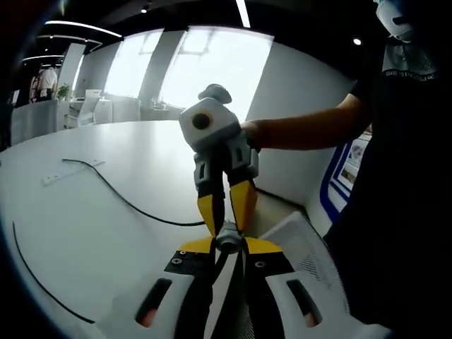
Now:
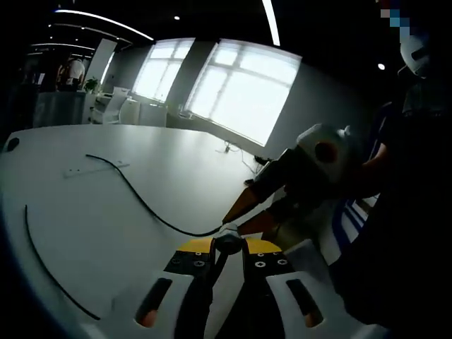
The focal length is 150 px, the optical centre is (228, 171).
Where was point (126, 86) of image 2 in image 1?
[98, 87]
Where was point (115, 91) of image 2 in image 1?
[87, 94]
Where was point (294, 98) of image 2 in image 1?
[268, 77]
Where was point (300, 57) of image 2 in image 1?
[272, 37]
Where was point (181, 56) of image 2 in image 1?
[150, 49]
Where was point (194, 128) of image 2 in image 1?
[169, 118]
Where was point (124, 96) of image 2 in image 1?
[97, 97]
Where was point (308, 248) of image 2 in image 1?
[299, 223]
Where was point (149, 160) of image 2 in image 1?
[124, 154]
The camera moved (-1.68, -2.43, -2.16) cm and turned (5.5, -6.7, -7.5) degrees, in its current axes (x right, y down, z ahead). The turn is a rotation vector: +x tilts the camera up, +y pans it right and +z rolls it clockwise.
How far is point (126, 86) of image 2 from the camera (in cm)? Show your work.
In image 1: (98, 87)
Lens distortion: too large to triangulate
Depth ≈ 356.5 cm
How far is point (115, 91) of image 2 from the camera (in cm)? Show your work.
In image 1: (87, 94)
Lens distortion: too large to triangulate
Depth ≈ 230.4 cm
